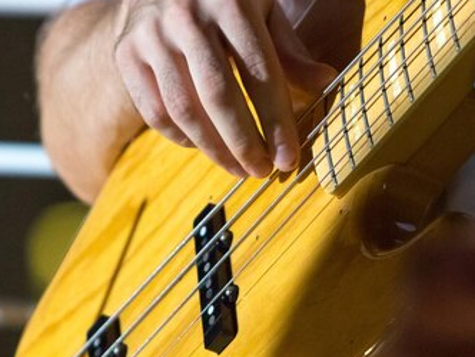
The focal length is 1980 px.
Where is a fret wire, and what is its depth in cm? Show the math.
Pixel: (345, 125)
Edge pixels: (339, 81), (352, 169)
Size in pixels = √((352 − 339)² + (169 − 81)²) = 89 px
Actual size ≈ 4.5 cm
Distance = focal length × actual size ÷ size in pixels = 1980 × 4.5 ÷ 89 = 100.1 cm
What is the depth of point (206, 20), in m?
1.047
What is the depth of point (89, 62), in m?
1.230
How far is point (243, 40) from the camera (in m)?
1.030
